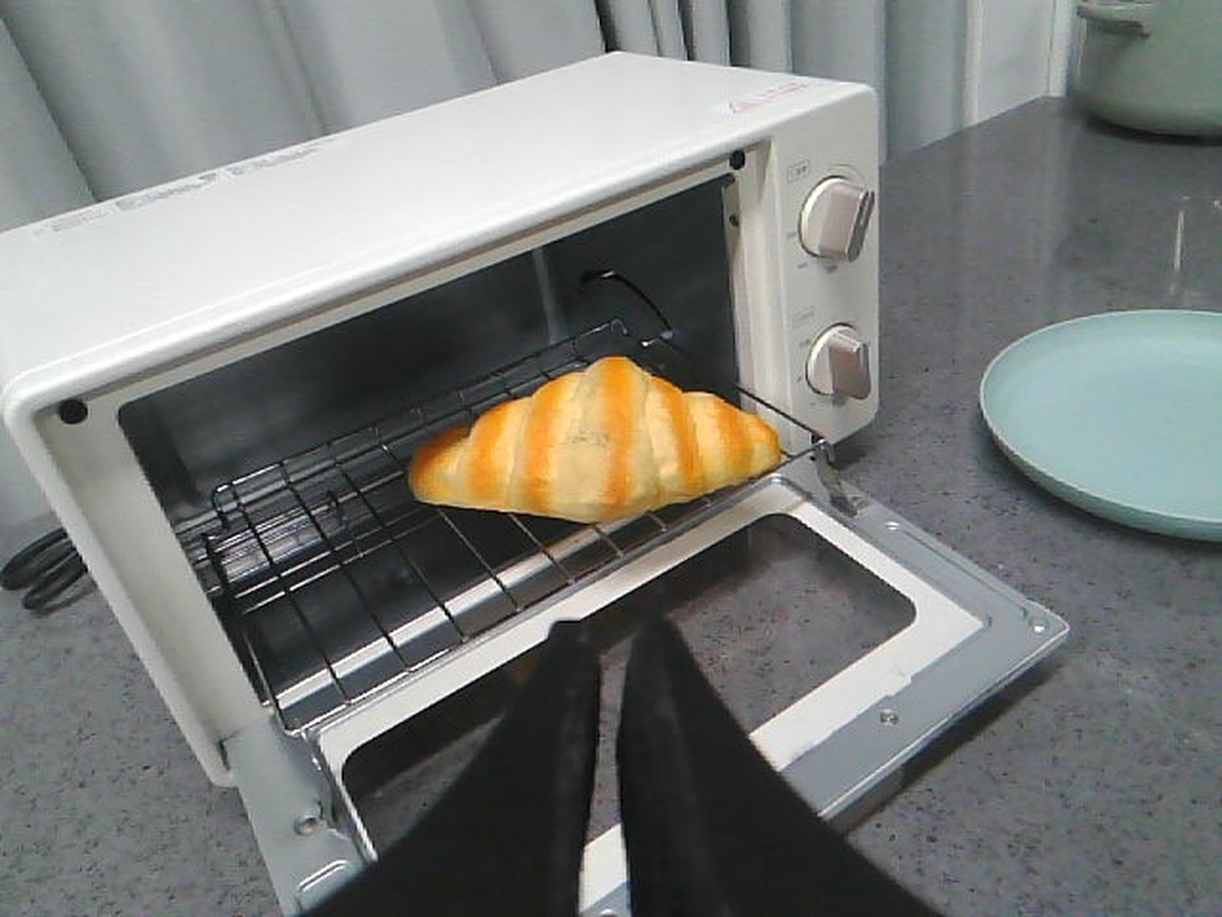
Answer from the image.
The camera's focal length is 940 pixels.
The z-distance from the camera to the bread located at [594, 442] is 0.37 meters.
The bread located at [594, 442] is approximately 0.07 meters in width.
